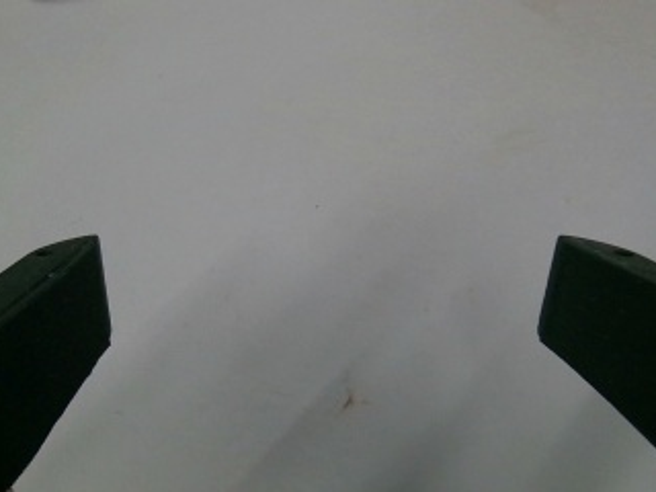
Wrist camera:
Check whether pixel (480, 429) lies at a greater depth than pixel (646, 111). No
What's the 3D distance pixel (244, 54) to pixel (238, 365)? 0.160 m
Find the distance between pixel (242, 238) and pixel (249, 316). 0.032 m
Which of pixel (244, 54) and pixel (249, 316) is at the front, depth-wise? Pixel (249, 316)
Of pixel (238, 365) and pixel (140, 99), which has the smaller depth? Pixel (238, 365)
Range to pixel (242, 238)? 0.172 m
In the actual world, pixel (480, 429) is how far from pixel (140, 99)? 0.210 m
